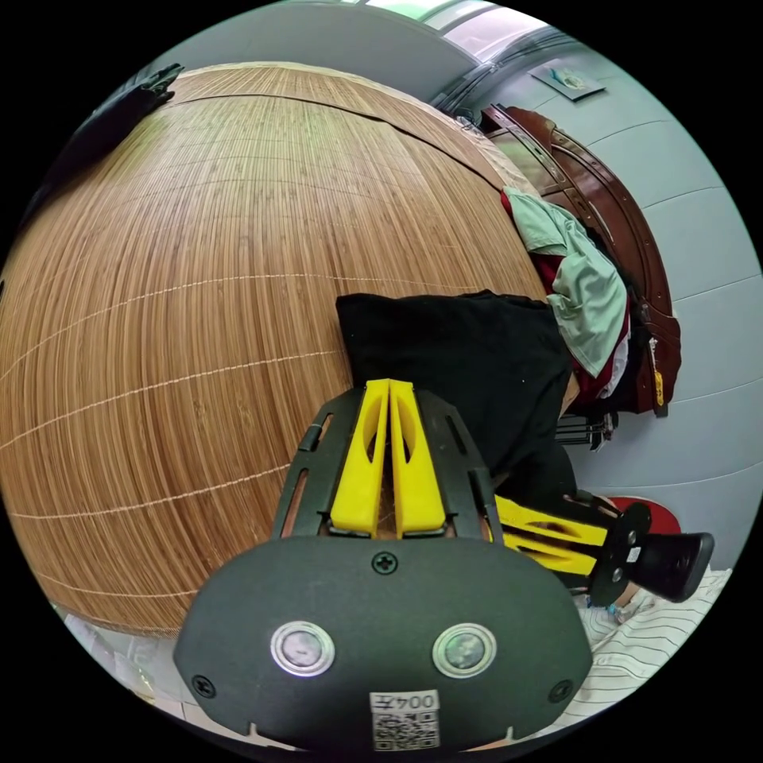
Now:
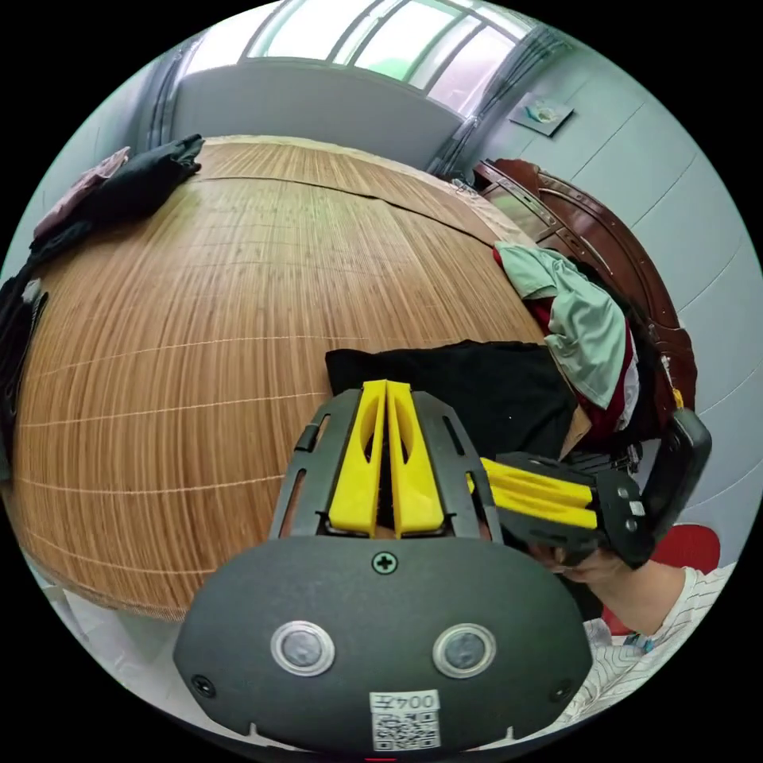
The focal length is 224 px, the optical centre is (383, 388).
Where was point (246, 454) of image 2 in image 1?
[242, 440]
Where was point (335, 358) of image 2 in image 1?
[348, 304]
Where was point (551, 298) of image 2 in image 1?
[559, 257]
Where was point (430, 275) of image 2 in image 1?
[444, 210]
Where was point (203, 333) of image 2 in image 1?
[166, 276]
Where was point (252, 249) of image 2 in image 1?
[231, 166]
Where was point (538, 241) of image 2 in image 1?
[544, 194]
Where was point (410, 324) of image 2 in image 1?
[427, 265]
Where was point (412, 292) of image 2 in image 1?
[427, 226]
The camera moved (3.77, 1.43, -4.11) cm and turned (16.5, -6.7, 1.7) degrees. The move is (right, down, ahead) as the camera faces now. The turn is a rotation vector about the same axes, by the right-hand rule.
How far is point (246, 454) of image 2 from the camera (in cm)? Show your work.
In image 1: (242, 440)
Lens distortion: too large to triangulate
Depth by eye ≈ 14.9 cm
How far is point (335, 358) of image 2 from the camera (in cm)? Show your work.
In image 1: (348, 304)
Lens distortion: small
With the camera's turn undone = (348, 304) rotated by (-16.5, 6.7, -1.7) degrees = (375, 373)
Disparity in x = 375 - 335 = 40 px
Pixels from centre = 375 - 383 = -8 px
Depth = (focal length * move right - pixels from centre * move ahead) / disparity = (224 * 3.77 - (-8) * (-4.11)) / 40 = (844.48 - 32.88) / 40 = 811.6 / 40 = 20.3 cm
